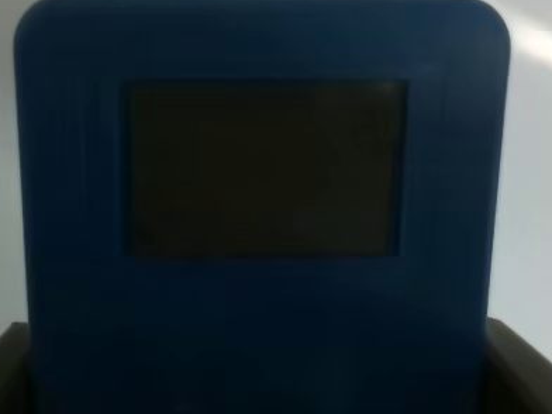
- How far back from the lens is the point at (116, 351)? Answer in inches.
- 4 inches
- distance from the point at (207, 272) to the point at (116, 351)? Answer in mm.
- 16 millimetres
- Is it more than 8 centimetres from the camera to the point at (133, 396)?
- Yes
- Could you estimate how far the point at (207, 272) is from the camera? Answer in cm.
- 11 centimetres
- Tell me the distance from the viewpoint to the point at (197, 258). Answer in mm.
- 109 millimetres
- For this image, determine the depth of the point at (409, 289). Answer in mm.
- 112 millimetres
